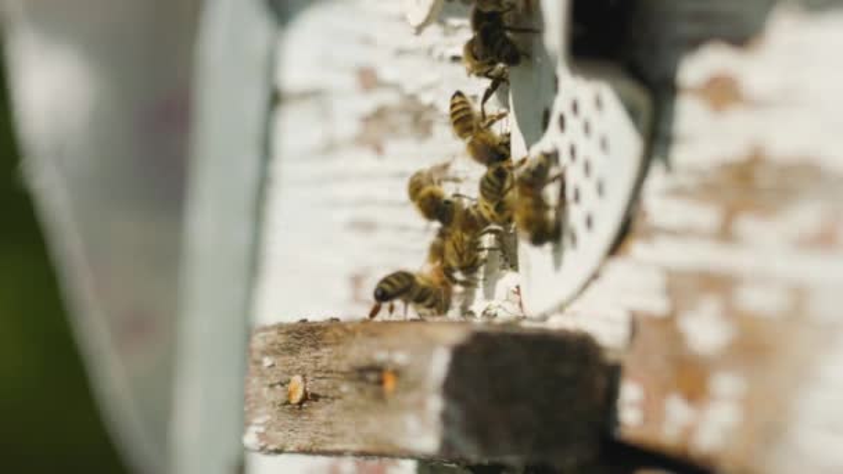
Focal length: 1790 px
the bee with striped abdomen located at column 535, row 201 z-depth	28 cm
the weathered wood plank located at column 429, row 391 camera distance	24 cm
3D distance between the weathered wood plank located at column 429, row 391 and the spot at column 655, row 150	5 cm
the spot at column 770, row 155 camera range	24 cm
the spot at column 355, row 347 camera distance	26 cm
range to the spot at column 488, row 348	24 cm
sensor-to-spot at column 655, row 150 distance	25 cm
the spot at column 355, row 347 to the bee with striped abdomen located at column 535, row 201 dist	4 cm
